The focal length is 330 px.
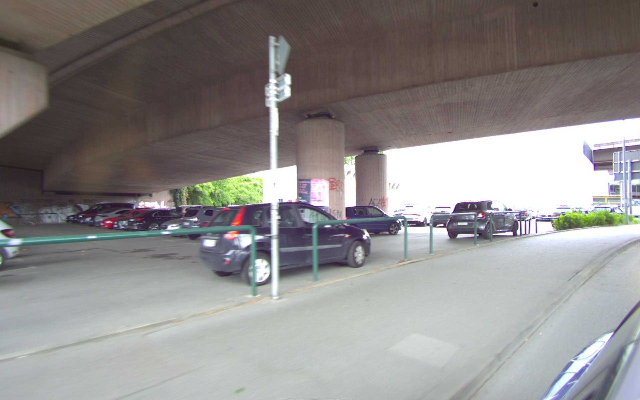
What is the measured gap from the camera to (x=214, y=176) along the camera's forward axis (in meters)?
28.1

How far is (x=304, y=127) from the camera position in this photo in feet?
41.6

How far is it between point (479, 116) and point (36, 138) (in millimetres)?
27724

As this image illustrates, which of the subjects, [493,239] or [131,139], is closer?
[493,239]

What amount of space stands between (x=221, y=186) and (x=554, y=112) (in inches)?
1980

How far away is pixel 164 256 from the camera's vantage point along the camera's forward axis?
35.2 ft

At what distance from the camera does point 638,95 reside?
42.9ft

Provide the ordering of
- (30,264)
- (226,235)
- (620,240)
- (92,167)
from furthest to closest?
(92,167) → (620,240) → (30,264) → (226,235)

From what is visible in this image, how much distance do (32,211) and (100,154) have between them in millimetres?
21939

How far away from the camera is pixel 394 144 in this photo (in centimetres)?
1924

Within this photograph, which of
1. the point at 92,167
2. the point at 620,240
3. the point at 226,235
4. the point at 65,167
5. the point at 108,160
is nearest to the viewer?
the point at 226,235

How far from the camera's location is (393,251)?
960 centimetres

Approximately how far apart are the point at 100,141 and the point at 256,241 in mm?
18905

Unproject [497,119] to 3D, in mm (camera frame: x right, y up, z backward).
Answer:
(8374, 3382, -15210)

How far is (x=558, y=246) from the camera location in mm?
9659

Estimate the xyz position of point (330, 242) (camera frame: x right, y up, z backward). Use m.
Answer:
(0.30, -0.91, -6.79)

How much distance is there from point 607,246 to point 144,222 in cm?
2202

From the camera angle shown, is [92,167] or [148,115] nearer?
[148,115]

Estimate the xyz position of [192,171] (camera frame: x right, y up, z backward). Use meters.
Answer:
(-9.49, 1.82, -25.56)

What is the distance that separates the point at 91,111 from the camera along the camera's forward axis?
1804 cm

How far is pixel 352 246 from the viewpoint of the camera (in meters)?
7.22

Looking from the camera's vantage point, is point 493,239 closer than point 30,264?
No

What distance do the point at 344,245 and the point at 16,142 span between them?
93.0ft
